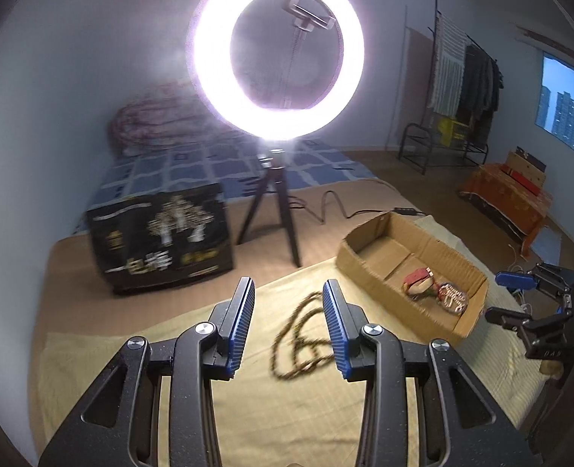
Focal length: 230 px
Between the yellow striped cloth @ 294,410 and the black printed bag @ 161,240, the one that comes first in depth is the yellow striped cloth.
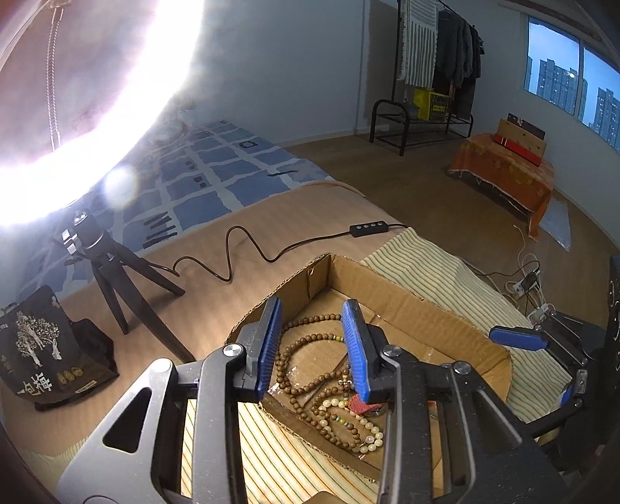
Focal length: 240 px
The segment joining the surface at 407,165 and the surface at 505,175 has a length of 0.679 m.
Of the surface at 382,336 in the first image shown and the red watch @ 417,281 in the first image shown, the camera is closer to the surface at 382,336 in the first image shown.
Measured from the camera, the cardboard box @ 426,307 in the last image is 0.228 m away.
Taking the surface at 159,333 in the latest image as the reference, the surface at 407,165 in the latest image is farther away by 1.247 m.
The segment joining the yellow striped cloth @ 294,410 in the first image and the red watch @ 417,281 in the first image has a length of 0.257 m.
